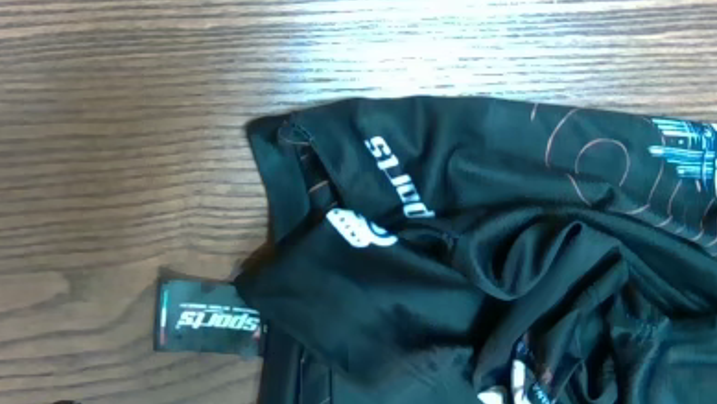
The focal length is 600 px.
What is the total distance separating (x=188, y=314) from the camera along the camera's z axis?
0.801 ft

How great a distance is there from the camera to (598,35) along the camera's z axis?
248 millimetres

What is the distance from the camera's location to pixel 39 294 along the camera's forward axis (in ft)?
0.78

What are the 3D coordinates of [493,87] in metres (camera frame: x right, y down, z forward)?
(0.055, -0.047, 0.246)

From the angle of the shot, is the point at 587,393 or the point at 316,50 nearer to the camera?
the point at 316,50

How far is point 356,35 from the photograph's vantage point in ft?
0.78

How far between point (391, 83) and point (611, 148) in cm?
9.7

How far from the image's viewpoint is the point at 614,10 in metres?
0.25

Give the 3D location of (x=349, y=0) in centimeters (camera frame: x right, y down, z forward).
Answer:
(-0.3, -7.8, 23.5)

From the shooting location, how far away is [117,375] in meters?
0.25

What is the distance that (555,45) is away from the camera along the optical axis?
24.6 cm

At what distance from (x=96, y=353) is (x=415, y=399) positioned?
13.2cm

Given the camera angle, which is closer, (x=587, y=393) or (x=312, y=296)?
(x=312, y=296)

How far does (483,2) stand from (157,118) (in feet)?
0.45

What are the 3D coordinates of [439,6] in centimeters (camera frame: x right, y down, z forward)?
(3.2, -7.7, 23.9)

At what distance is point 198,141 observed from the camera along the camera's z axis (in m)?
0.24

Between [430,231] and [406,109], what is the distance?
50 mm

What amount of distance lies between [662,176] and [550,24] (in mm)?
80

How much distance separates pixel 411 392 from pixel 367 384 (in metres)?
0.02

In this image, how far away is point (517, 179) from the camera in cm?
24.4
